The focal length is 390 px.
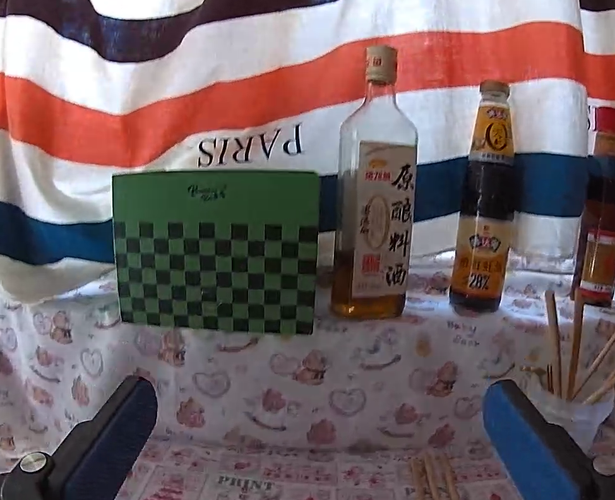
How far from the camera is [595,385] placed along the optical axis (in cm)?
29.6

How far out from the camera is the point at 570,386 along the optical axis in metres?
0.258

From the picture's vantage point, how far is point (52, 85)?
31.5 centimetres

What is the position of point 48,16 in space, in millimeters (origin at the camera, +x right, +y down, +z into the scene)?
(-275, -251, 287)

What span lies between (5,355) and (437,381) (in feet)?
1.604

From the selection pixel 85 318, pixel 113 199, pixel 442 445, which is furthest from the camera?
pixel 442 445

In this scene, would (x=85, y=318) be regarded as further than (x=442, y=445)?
No

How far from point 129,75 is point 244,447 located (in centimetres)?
41.9

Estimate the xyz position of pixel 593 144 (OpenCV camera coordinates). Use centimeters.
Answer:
(35.9, -13.8, 38.0)

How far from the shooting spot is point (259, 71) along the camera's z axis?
0.369 metres

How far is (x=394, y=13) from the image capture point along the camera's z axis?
1.108ft

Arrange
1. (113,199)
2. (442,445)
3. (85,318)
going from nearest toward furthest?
(113,199) → (85,318) → (442,445)

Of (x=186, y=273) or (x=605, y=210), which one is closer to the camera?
(x=186, y=273)

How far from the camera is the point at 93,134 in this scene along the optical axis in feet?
1.174

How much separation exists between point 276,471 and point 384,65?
0.392m

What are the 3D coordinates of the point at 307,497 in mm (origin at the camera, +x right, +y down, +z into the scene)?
(-1, 219, 295)

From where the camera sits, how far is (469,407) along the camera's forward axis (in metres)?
0.359

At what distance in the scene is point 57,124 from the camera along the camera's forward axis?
331 mm

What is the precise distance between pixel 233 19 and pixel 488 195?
30.3 cm

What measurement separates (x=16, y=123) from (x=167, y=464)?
0.372 m

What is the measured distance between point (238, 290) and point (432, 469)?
0.846ft

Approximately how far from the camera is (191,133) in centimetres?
38.7

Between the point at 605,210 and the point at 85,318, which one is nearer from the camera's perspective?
the point at 85,318
